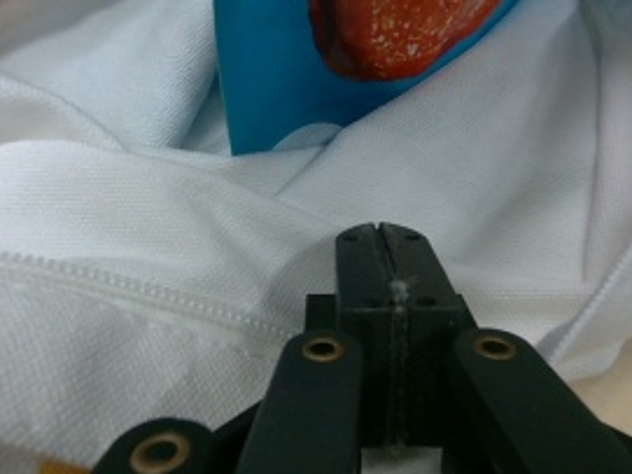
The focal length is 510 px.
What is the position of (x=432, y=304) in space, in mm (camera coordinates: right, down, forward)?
(18, 11, 79)

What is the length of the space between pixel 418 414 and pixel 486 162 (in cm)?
10.6

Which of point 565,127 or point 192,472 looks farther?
point 565,127

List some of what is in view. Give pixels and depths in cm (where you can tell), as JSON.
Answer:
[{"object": "zipper", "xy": [78, 283], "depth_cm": 9.6}, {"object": "white bag", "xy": [78, 218], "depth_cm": 12.1}, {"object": "pouch", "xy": [271, 80]}]

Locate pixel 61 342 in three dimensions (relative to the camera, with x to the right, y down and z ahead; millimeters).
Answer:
(-45, 19, 91)

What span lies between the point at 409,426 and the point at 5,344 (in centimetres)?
7.0

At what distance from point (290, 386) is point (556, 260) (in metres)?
0.097

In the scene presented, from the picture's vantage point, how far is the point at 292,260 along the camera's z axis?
0.418 ft

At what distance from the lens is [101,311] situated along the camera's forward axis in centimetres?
9.5

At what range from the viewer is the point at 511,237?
0.469 feet

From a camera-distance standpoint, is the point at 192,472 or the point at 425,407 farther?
the point at 425,407

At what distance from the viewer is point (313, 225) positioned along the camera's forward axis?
0.136 metres

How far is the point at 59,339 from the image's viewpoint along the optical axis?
91mm

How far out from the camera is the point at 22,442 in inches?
3.29

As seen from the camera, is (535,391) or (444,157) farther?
(444,157)

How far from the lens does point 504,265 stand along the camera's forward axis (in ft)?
0.446

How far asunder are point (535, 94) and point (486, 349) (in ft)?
0.432

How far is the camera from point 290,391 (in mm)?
64
